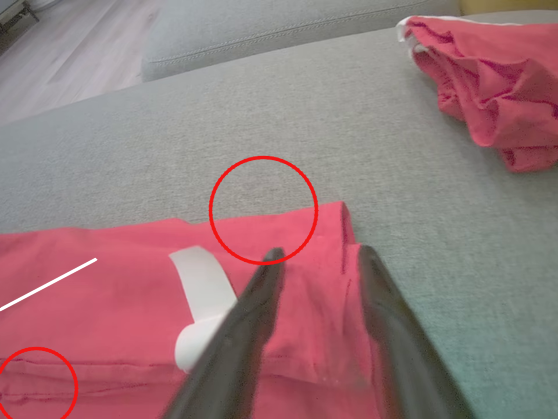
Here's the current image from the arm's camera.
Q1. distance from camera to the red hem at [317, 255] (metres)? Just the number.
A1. 0.154

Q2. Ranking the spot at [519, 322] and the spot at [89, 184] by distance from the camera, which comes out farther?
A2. spot at [89, 184]

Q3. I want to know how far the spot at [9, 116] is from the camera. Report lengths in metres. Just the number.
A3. 1.455

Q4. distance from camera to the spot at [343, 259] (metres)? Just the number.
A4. 0.147

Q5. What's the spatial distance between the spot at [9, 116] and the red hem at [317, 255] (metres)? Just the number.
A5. 1.863

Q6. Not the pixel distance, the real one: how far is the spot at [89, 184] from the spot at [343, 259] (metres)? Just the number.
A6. 0.216

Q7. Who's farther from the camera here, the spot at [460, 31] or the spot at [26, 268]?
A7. spot at [26, 268]

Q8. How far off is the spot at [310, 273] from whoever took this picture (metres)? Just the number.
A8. 0.141

